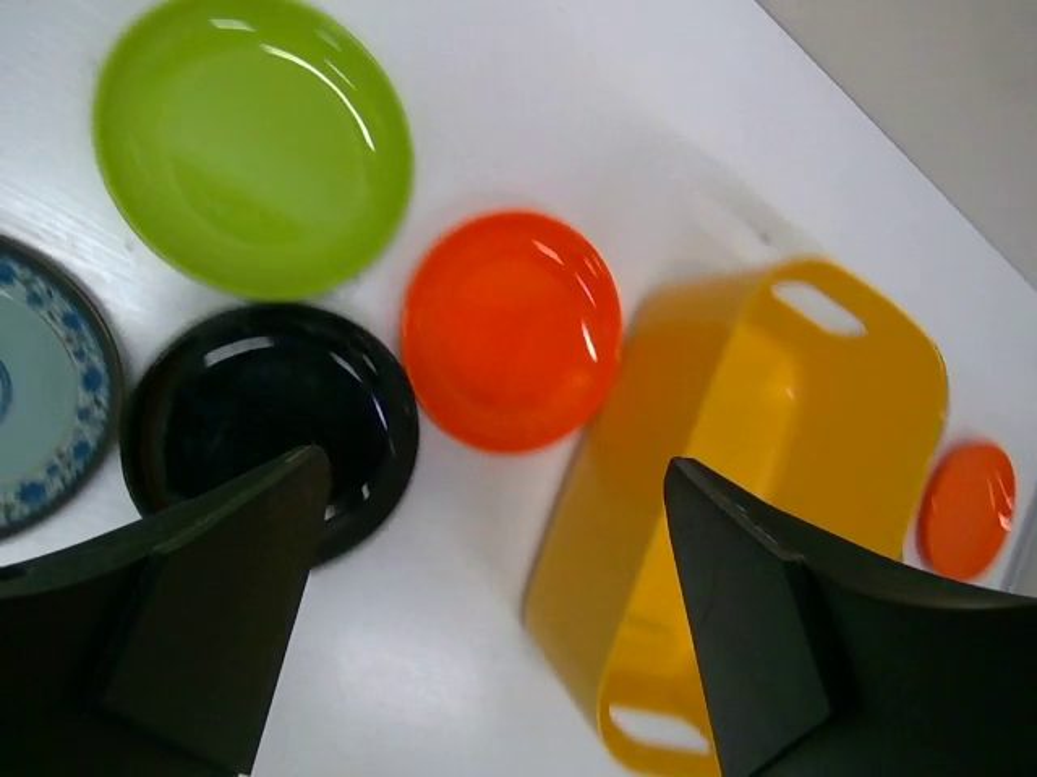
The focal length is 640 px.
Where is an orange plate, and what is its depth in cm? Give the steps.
Position in the image: (512, 319)
Edge pixels: (512, 212), (512, 450)
Apparent span = 450 - 212 = 238 px
Actual span: about 14.6 cm
Distance = focal length * actual span / apparent span = 640 * 14.6 / 238 = 39.3 cm
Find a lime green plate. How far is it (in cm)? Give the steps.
Position in the image: (253, 138)
Edge pixels: (96, 149), (410, 149)
Apparent span = 410 - 96 = 314 px
Actual span: about 15.0 cm
Distance = focal length * actual span / apparent span = 640 * 15.0 / 314 = 30.6 cm
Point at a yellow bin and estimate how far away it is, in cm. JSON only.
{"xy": [819, 416], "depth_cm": 50.9}
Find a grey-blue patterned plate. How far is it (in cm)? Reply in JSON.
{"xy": [59, 355], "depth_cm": 29.8}
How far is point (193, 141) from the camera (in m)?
0.314
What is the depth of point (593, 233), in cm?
42.4
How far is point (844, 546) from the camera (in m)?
0.091
